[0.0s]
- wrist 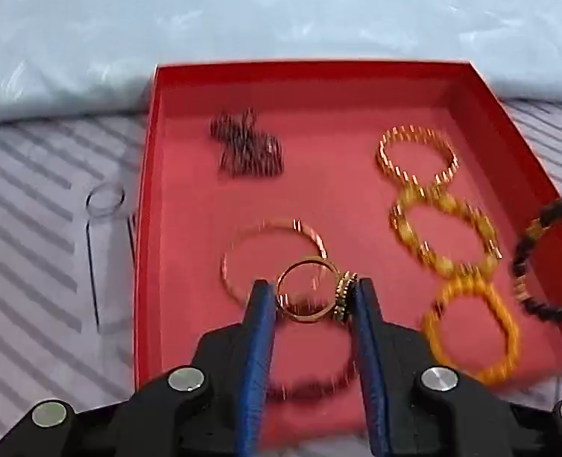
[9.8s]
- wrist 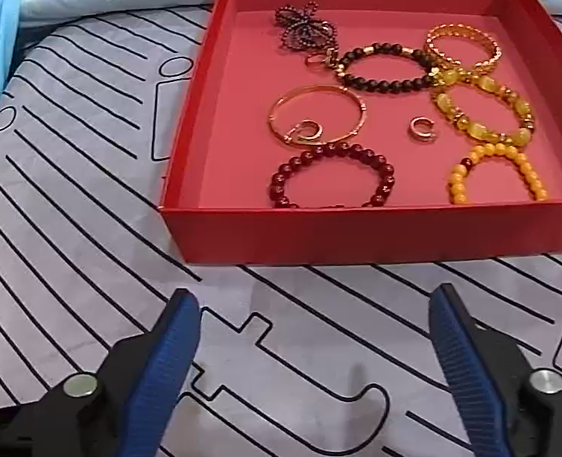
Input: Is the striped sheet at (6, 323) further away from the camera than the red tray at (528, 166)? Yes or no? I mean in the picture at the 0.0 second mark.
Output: no
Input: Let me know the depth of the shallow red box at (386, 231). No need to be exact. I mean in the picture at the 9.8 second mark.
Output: 20 centimetres
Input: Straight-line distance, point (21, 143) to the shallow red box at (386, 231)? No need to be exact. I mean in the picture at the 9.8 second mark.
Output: 25 centimetres
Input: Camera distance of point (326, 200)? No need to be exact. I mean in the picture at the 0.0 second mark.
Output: 29 centimetres
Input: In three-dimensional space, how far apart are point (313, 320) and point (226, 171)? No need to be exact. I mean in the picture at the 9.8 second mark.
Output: 10 centimetres
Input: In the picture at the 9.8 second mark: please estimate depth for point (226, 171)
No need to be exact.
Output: 26 centimetres
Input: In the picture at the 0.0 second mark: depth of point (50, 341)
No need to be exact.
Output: 23 centimetres
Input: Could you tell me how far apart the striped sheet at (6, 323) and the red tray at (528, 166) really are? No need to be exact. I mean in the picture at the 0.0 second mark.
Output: 34 centimetres
